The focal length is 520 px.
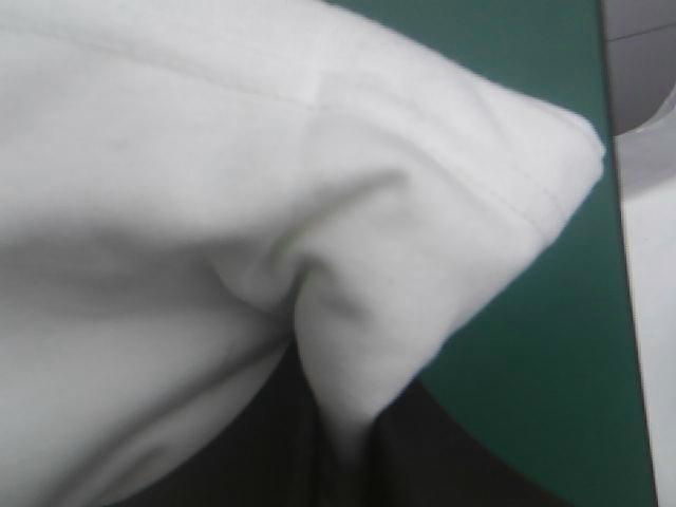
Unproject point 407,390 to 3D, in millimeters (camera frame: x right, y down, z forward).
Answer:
(12, 27, 89)

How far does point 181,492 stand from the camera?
0.199ft

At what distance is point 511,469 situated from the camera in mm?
69

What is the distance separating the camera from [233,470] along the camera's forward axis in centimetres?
6.6

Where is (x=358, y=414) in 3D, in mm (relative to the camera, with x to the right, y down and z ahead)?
(4, 30, 85)

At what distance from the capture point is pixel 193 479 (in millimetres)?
64

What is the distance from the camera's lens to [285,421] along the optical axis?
0.080 metres

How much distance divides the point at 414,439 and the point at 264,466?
2.2cm

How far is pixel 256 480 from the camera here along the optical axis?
0.210 feet

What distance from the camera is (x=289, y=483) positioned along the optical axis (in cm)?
6.4

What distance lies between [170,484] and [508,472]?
0.042 metres

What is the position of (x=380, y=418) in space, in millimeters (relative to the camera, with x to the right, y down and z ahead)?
(7, 30, 82)

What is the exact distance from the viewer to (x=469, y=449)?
7.4 cm

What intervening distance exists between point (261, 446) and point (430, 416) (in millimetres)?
27

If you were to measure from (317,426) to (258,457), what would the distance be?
0.020 metres

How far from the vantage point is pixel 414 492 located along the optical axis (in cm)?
6.2
